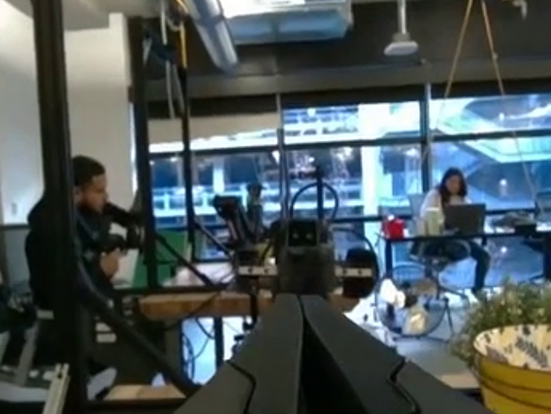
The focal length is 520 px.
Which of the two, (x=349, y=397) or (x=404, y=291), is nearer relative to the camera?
(x=349, y=397)

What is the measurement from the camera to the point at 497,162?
4757 mm

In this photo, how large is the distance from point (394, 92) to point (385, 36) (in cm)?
51.3

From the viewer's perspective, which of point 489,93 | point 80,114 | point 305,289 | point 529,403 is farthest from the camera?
point 489,93

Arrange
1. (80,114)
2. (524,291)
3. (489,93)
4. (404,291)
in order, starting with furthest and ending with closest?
(489,93)
(80,114)
(404,291)
(524,291)

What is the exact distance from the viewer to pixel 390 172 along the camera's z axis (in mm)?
4776

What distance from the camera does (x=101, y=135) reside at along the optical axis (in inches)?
175.44

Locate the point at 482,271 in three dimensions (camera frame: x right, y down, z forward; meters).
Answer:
(1.807, 0.569, 4.569)

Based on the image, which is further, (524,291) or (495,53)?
(495,53)

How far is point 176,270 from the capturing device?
2.180 m

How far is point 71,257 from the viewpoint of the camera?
77.3cm

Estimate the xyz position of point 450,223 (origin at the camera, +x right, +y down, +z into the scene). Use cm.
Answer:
(144.2, 14.2, 433.5)

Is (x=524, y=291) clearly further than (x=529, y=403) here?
Yes

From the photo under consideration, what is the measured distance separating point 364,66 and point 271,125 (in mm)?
993

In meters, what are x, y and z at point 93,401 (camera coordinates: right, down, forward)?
(-0.302, 0.323, 0.837)

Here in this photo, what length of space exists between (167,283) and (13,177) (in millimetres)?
2355

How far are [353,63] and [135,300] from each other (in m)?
3.603

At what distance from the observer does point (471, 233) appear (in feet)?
14.076

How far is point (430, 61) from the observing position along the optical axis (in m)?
4.814

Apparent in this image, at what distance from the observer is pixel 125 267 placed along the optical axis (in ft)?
7.076

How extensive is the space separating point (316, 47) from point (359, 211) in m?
1.542

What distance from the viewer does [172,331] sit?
186.2 cm

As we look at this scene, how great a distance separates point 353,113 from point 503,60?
1415 millimetres
